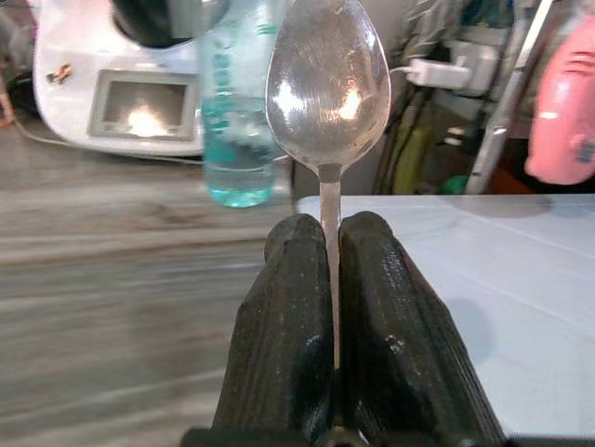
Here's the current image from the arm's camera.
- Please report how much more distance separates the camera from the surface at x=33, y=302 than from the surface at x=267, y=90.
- Estimated 11 cm.
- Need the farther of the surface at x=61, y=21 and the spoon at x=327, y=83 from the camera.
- the surface at x=61, y=21
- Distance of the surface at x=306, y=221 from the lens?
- Estimated at 10 cm.
